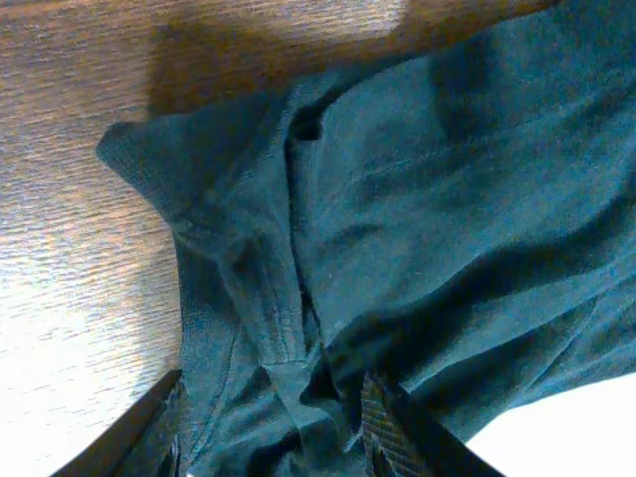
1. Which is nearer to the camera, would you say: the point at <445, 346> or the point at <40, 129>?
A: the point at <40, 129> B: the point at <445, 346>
A
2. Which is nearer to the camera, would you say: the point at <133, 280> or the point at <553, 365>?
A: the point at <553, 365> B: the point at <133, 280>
B
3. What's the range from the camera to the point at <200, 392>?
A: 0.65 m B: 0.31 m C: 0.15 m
C
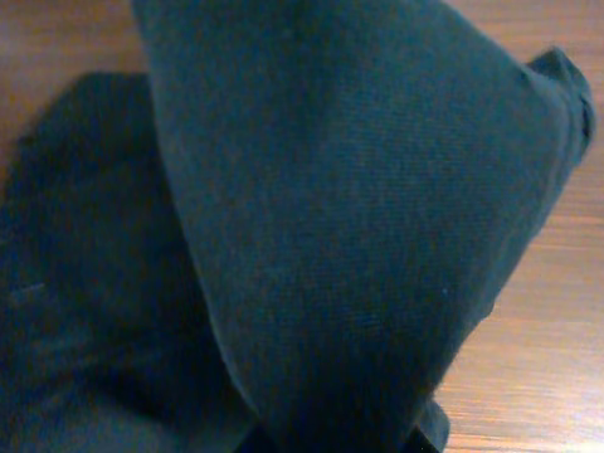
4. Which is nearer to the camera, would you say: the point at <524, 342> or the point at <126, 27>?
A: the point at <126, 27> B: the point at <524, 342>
B
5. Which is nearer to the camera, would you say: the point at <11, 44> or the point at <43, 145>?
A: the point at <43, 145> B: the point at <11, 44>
A
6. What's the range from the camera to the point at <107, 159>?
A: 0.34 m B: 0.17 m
A
